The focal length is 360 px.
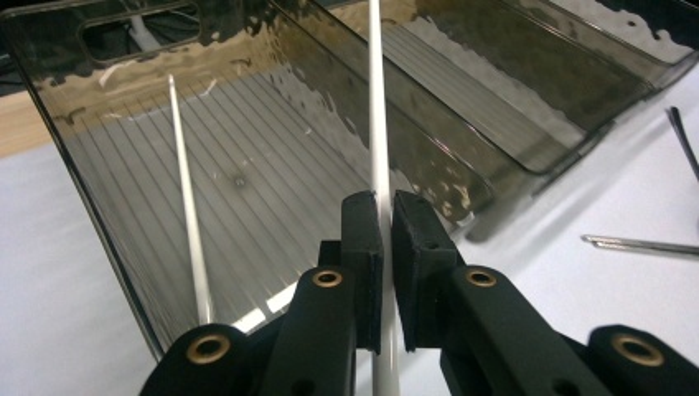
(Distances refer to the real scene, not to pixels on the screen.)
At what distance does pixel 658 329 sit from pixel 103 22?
1.364ft

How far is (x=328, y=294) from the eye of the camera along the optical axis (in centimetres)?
6.6

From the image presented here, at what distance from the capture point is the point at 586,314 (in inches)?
8.84

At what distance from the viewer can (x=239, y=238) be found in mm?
223

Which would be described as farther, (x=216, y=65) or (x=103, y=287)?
(x=216, y=65)

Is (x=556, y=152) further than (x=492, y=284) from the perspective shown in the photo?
Yes

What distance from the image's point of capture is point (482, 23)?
34.5 centimetres

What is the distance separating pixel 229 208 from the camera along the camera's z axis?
0.234 m

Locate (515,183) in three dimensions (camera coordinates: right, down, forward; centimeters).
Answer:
(9.0, -0.8, 19.4)

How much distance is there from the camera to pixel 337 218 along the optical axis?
0.241 m

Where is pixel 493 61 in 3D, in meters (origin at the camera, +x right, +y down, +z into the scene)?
(0.140, -0.132, 0.346)

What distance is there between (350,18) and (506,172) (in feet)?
0.852

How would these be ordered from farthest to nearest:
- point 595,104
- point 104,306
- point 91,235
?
1. point 595,104
2. point 91,235
3. point 104,306

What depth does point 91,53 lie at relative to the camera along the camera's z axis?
0.249 meters

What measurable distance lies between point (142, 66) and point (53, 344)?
0.662ft

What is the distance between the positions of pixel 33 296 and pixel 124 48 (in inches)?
6.94

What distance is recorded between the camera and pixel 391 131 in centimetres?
21.5

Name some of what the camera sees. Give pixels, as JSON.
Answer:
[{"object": "white chopstick", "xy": [376, 116]}]
